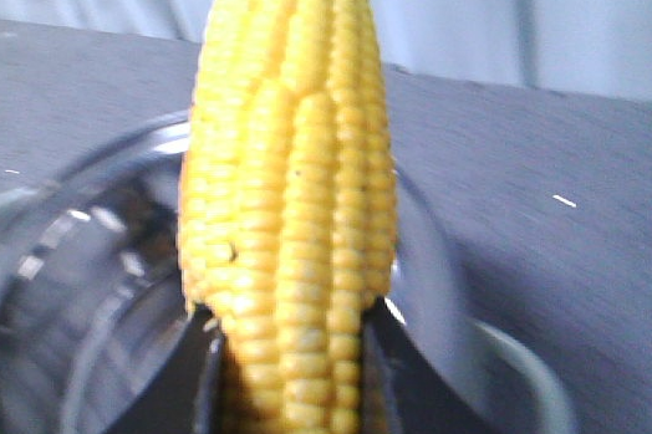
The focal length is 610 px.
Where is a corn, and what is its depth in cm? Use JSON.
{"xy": [286, 221], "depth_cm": 10.4}
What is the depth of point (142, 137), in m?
0.350
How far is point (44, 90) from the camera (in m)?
0.710
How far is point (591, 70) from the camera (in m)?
0.471
